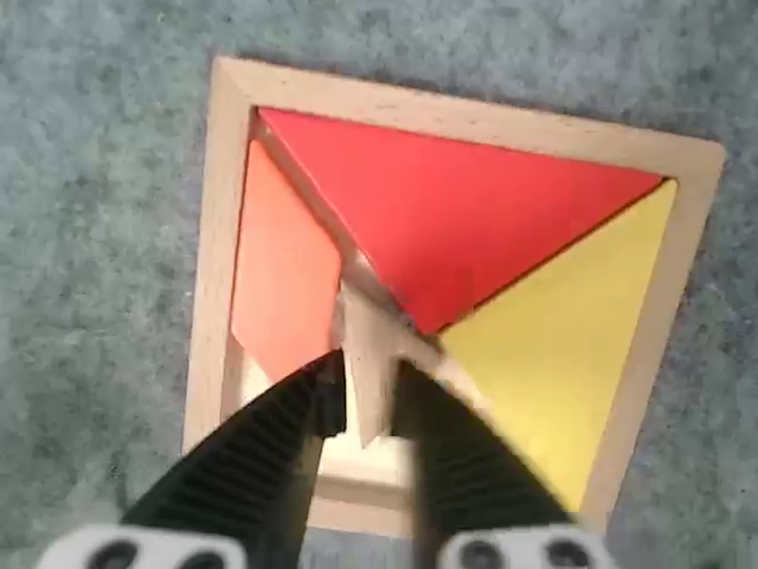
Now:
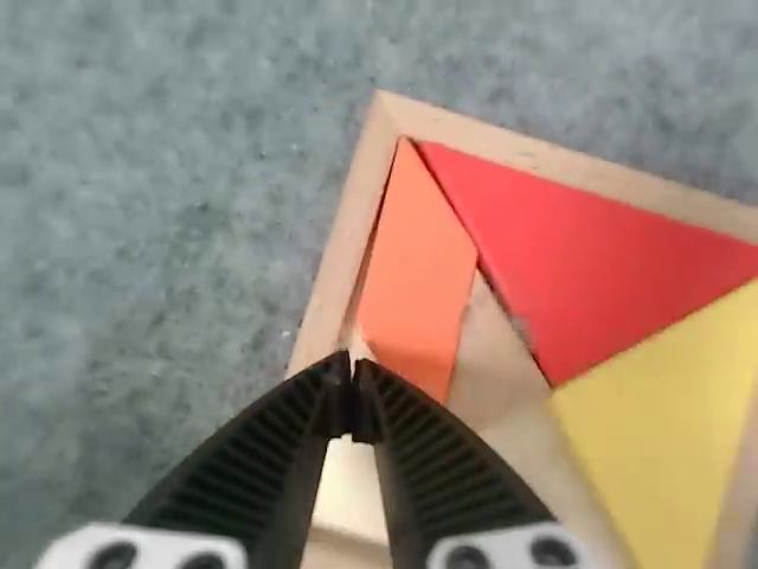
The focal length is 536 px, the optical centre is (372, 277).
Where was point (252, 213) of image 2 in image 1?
[130, 181]
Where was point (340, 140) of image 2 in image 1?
[205, 92]
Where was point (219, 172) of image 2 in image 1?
[88, 141]
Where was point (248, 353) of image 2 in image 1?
[155, 316]
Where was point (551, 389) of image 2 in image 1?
[438, 322]
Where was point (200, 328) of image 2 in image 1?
[106, 297]
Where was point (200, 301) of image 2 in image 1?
[100, 272]
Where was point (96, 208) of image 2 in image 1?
out of view
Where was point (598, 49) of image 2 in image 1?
out of view
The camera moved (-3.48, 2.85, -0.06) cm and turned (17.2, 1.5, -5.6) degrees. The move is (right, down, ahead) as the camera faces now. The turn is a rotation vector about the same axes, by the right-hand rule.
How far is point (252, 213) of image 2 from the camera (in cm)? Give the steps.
In image 1: (130, 181)
Lens distortion: small
Without the rotation = (130, 181) rotated by (-17.2, -1.5, 5.6) degrees = (119, 319)
Disparity in x = 119 - 252 = -133 px
Pixels from centre = 119 - 372 = -253 px
Depth = (focal length · move right - pixels from centre · move ahead) / disparity = (536 · (-3.48) - (-253) · (-0.06)) / (-133) = (-1865.28 - 15.18) / (-133) = -1880.46 / (-133) = 14.1 cm
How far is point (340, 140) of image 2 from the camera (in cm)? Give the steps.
In image 1: (205, 92)
Lens distortion: small
Without the rotation = (205, 92) rotated by (-17.2, -1.5, 5.6) degrees = (210, 244)
Disparity in x = 210 - 340 = -130 px
Pixels from centre = 210 - 372 = -162 px
Depth = (focal length · move right - pixels from centre · move ahead) / disparity = (536 · (-3.48) - (-162) · (-0.06)) / (-130) = (-1865.28 - 9.72) / (-130) = -1875 / (-130) = 14.4 cm
